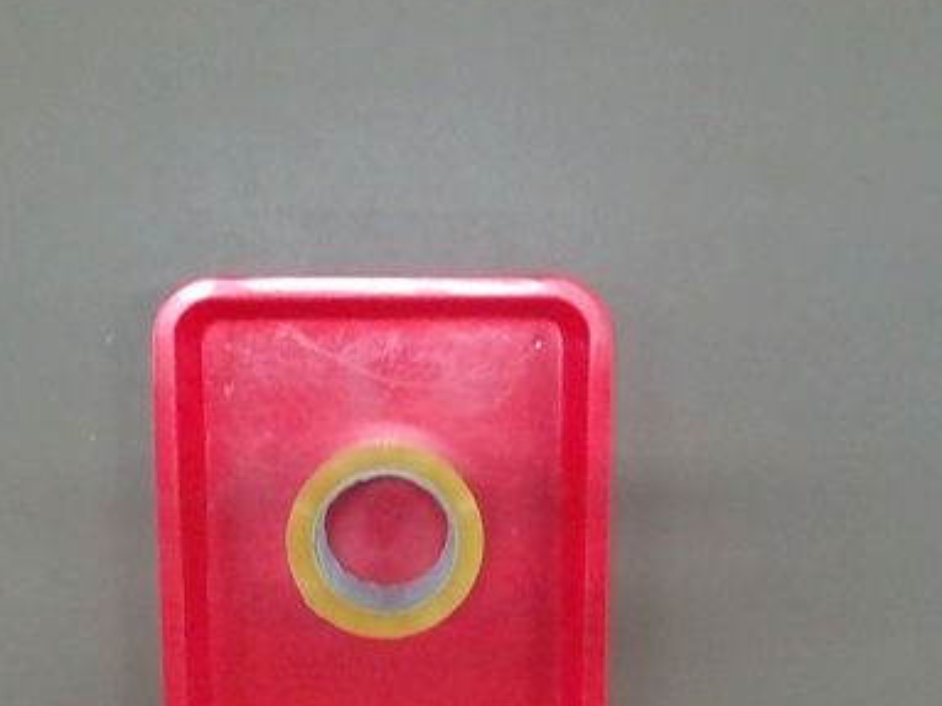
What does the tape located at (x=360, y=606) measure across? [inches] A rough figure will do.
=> 4
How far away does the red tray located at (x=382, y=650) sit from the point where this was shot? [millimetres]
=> 595
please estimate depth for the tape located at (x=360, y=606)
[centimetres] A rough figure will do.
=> 54
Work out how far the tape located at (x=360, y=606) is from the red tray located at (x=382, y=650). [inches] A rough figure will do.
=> 3
